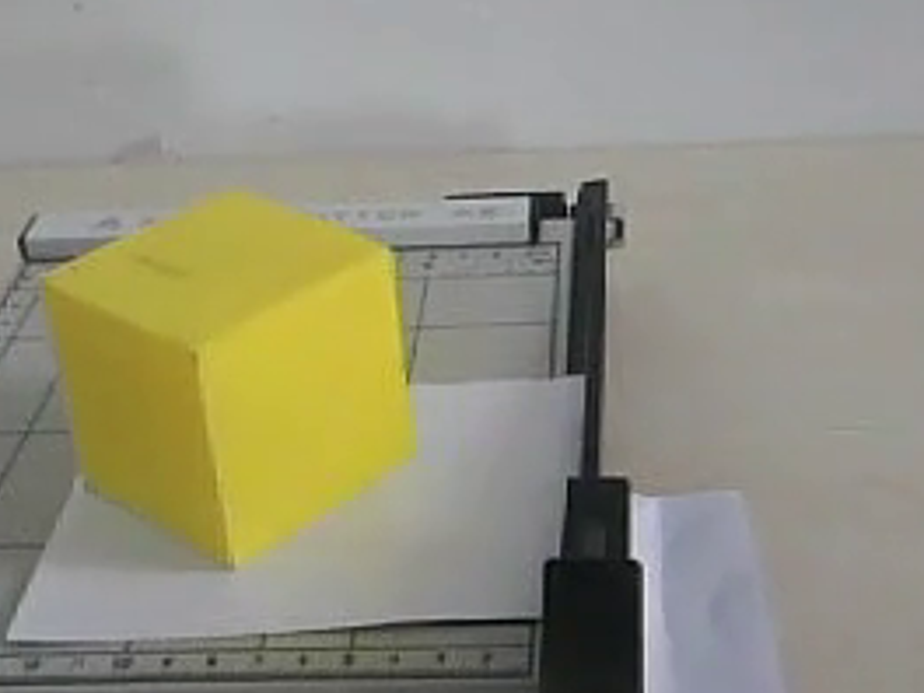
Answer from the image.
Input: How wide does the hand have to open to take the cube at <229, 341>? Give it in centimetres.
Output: about 8.3 cm
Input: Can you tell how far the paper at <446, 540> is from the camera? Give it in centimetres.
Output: about 40.9 cm
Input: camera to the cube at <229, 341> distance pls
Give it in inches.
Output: about 15.0 in
